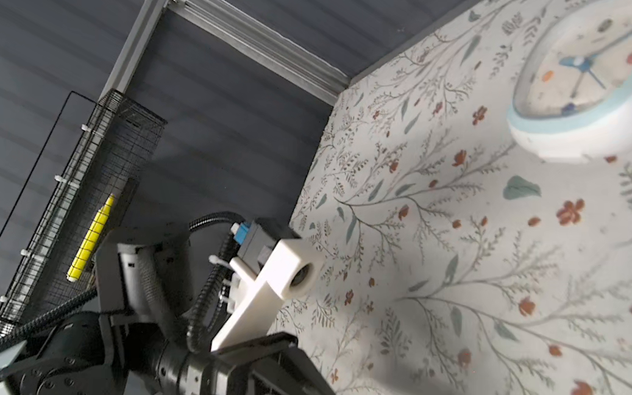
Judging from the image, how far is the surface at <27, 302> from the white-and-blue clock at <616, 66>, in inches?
29.8
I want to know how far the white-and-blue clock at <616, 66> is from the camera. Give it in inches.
10.1
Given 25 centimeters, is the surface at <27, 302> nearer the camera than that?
no
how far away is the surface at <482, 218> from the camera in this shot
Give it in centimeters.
33.9
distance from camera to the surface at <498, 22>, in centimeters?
43.5
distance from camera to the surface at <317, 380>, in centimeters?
26.0
